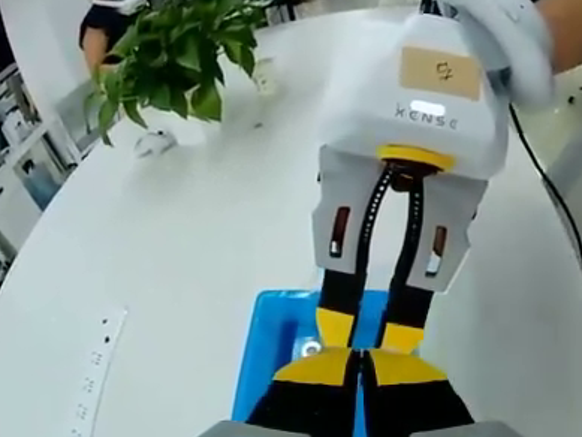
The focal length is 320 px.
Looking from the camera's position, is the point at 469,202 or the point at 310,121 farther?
the point at 310,121

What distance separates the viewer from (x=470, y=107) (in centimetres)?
7.8

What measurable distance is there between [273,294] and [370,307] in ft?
0.291

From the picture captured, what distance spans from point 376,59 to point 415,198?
83mm

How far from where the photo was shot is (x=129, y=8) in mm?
1038

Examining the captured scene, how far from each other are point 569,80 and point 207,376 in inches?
116.53

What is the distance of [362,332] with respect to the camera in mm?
281

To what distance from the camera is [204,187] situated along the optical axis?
1.755 feet

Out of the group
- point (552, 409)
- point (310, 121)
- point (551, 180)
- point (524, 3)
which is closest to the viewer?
point (524, 3)

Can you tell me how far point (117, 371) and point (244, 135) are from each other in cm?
48.4

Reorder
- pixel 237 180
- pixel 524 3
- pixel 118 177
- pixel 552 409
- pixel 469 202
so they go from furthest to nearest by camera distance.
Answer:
pixel 118 177, pixel 237 180, pixel 552 409, pixel 469 202, pixel 524 3

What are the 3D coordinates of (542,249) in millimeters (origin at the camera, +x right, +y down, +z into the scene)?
(274, 38, 268)

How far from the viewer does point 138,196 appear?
1.945ft

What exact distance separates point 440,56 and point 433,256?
101 mm

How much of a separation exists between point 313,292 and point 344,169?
15.1 centimetres

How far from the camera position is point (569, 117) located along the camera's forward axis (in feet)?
4.569

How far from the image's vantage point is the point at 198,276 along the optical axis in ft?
1.310

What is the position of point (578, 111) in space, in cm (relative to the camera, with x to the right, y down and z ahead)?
(191.1, -73.8, 138.9)

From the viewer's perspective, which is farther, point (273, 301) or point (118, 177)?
point (118, 177)

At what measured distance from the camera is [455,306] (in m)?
0.269

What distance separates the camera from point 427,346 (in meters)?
0.253

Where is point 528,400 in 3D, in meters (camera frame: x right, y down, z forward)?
(0.191, 0.163, 0.179)

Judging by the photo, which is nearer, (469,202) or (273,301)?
(469,202)
